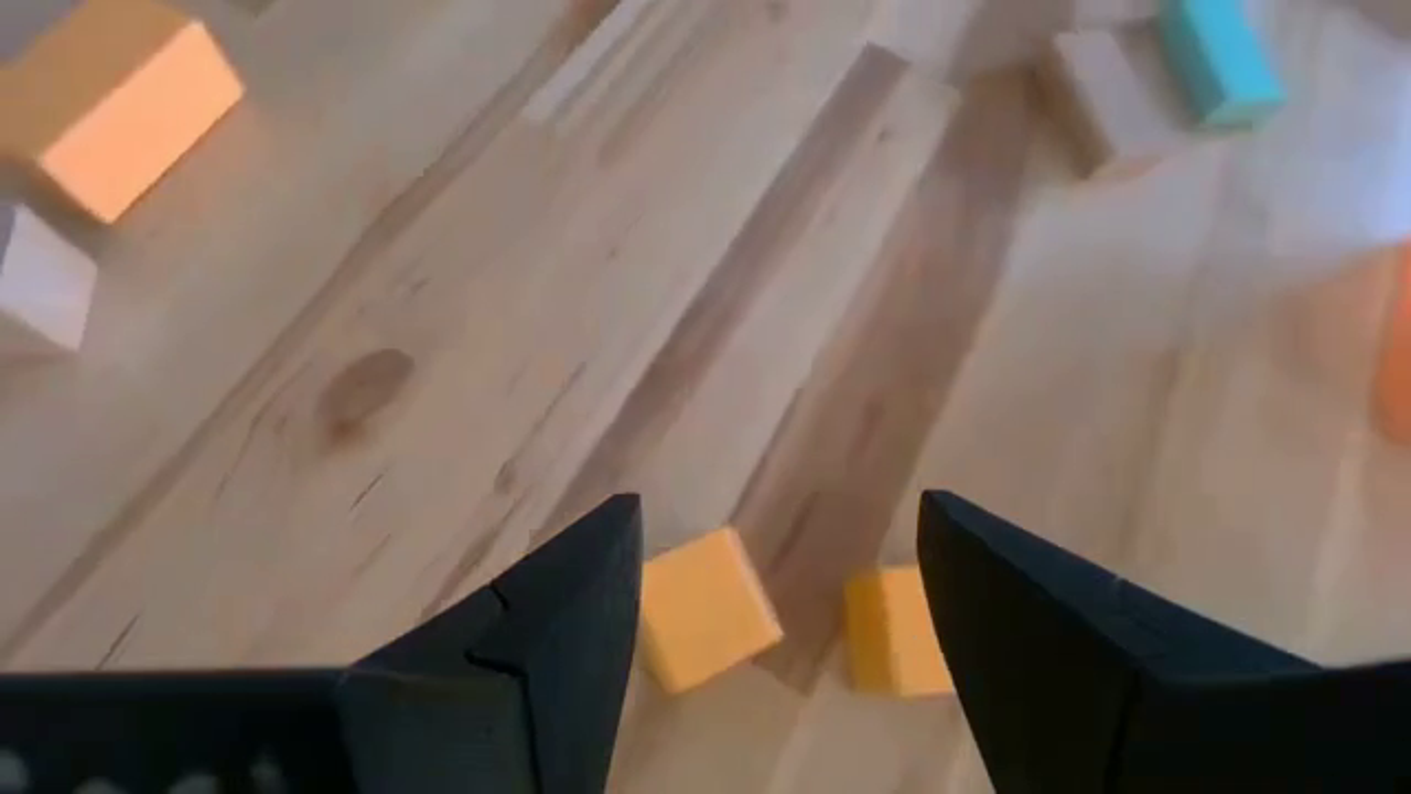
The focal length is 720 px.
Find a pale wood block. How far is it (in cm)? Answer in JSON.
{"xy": [47, 267], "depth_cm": 18.6}
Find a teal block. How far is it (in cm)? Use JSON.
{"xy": [1218, 58], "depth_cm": 29.0}
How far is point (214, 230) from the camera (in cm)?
21.3
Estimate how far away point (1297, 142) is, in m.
0.30
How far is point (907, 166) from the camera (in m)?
0.26
